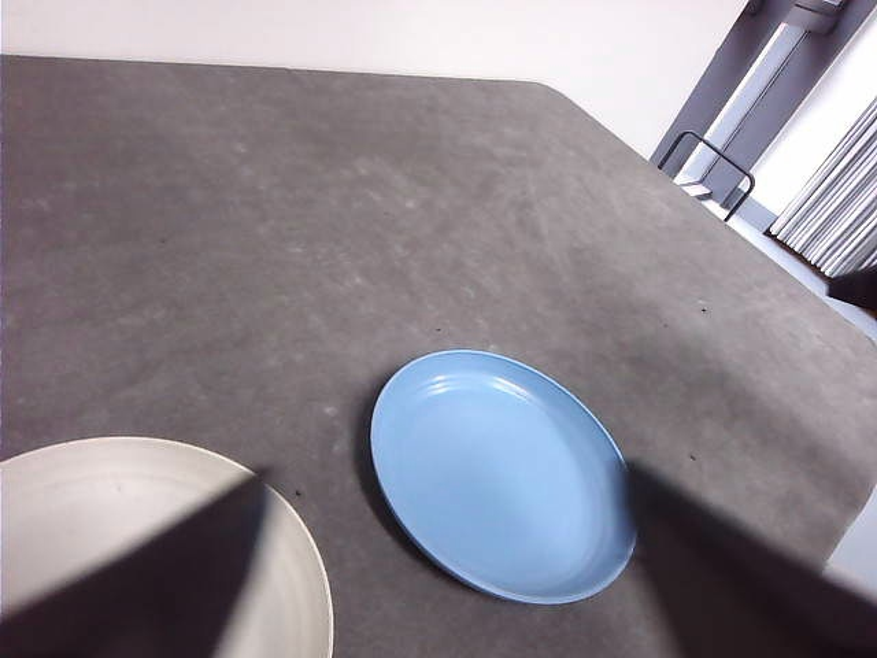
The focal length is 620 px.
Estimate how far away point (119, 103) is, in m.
0.606
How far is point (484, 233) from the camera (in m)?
0.697
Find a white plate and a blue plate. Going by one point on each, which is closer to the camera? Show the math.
White plate: pixel (87, 499), depth ≈ 33.0 cm
Blue plate: pixel (500, 473), depth ≈ 44.7 cm
Compare the depths: 33.0 < 44.7
Closer to the camera: white plate
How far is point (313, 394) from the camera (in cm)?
44.1
